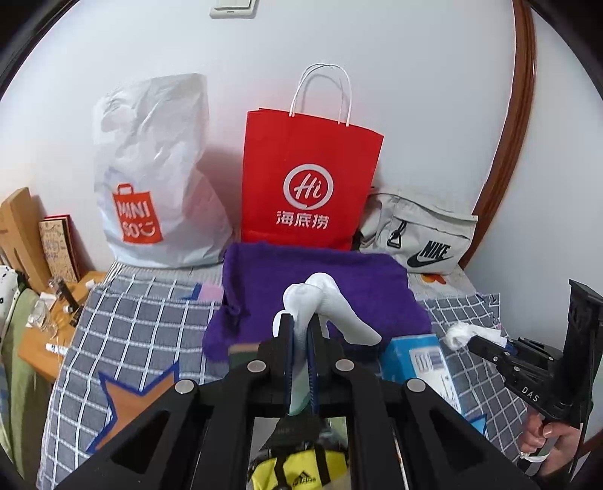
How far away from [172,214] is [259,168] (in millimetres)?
158

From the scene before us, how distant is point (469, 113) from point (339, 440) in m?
0.76

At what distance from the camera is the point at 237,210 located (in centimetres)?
50.4

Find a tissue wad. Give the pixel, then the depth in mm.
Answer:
(466,333), 181 mm

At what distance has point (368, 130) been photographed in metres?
0.33

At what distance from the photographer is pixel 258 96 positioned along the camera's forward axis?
363 mm

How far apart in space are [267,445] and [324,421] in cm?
9.9

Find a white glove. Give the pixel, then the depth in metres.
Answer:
(332, 305), 0.133 metres

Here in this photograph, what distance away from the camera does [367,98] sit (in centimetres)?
38.5

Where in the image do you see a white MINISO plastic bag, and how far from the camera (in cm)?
(151, 177), 24.9 cm

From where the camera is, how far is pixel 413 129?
17.03 inches

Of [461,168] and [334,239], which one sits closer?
[334,239]

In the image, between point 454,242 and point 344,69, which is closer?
point 344,69

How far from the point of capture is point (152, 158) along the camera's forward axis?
238 millimetres

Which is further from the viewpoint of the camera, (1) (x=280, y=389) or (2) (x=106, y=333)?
(2) (x=106, y=333)

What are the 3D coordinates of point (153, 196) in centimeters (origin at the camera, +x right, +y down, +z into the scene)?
(-19.7, -8.9, 26.4)

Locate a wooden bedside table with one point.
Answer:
(42,339)

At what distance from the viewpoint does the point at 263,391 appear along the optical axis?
67mm

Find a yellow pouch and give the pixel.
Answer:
[302, 471]

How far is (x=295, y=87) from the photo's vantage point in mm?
359

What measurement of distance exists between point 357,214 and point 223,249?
262 millimetres

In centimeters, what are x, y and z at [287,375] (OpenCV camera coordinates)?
(-0.4, 4.0, 7.4)

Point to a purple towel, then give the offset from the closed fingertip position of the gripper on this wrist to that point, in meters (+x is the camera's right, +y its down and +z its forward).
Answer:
[365, 282], offset (0.135, 0.007, 0.317)
